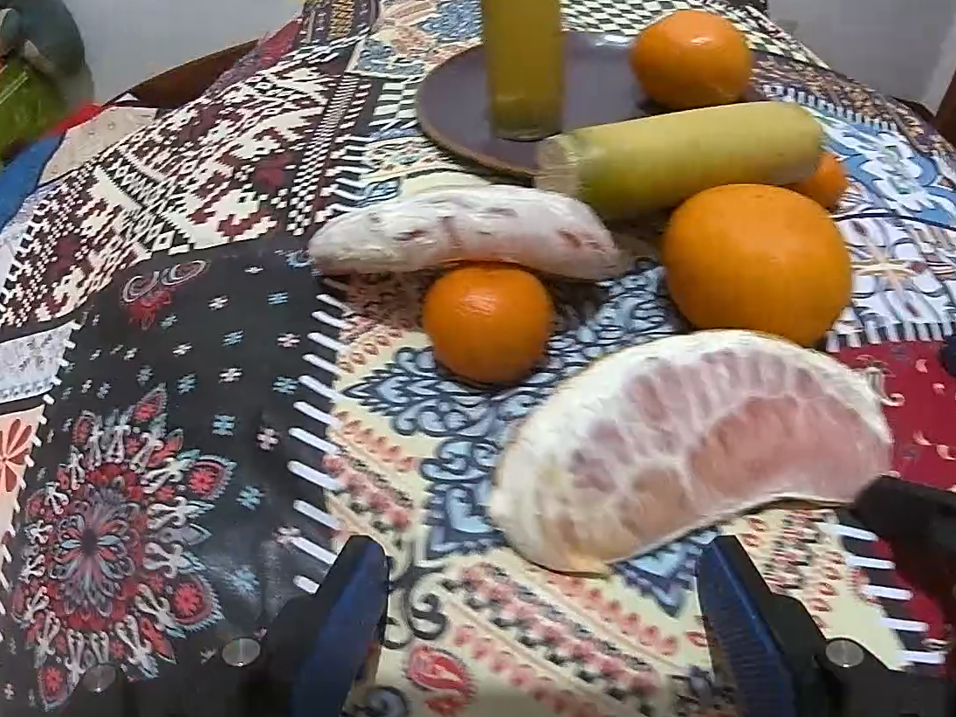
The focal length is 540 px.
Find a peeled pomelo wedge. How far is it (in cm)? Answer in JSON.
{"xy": [670, 437], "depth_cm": 12.5}
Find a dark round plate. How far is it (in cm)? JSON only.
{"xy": [601, 90], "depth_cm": 26.8}
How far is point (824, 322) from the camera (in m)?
0.15
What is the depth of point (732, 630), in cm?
9.0
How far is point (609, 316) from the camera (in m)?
0.17
